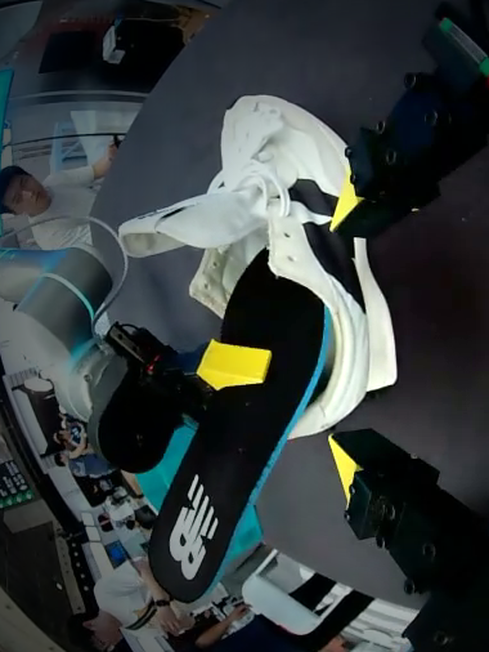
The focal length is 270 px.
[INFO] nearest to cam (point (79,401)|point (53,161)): point (79,401)
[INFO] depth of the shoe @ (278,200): 16 centimetres
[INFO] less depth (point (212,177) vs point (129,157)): point (212,177)
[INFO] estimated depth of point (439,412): 18 centimetres
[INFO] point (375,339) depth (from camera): 20 centimetres
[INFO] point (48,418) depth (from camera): 494 centimetres
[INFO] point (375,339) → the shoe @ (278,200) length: 13 centimetres
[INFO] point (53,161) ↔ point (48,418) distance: 572 centimetres
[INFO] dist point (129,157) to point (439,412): 68 centimetres
